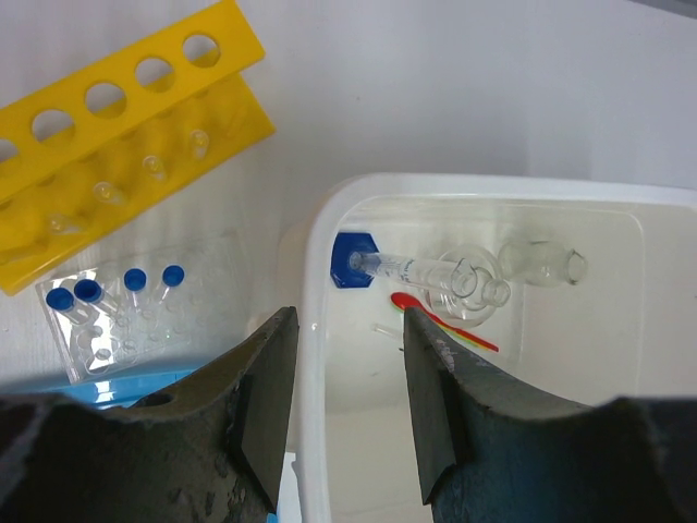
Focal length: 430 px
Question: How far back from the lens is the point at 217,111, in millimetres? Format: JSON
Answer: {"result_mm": 337}

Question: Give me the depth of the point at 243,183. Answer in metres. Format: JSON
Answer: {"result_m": 0.361}

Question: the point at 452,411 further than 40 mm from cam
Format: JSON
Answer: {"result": true}

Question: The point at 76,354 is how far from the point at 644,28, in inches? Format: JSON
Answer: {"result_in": 27.9}

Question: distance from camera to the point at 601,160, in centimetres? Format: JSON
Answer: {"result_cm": 51.6}

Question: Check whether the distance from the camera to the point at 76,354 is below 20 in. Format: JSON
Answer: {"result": true}

